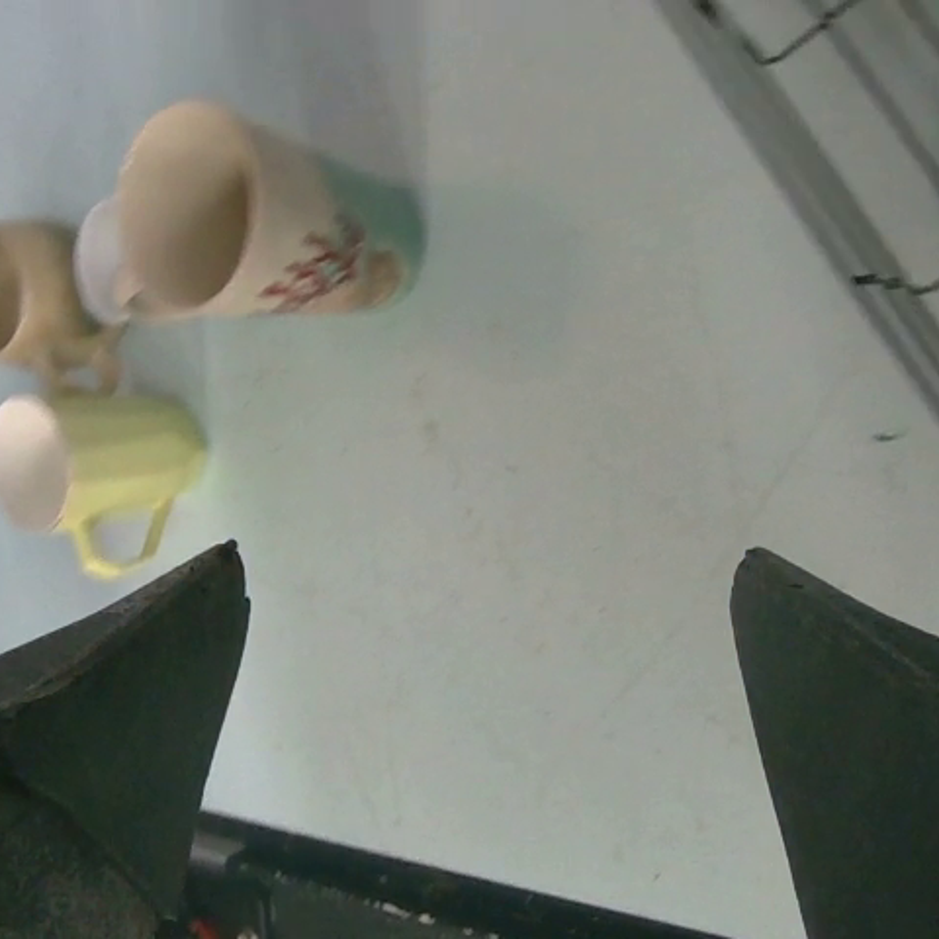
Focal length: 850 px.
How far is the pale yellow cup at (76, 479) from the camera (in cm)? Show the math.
Actual size ≈ 9.2 cm
Opposite edges: (49, 530), (122, 396)
Apparent size = sqrt((122 - 49)^2 + (530 - 396)^2) = 153 px
Depth = focal length * actual size / apparent size = 850 * 9.2 / 153 = 51.1 cm
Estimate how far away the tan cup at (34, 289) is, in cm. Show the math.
Actual size ≈ 9.4 cm
Opposite edges: (34, 222), (34, 370)
Apparent size = 370 - 222 = 148 px
Depth = focal length * actual size / apparent size = 850 * 9.4 / 148 = 54.0 cm
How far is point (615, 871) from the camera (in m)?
0.453
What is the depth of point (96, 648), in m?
0.097
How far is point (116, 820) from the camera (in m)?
0.098
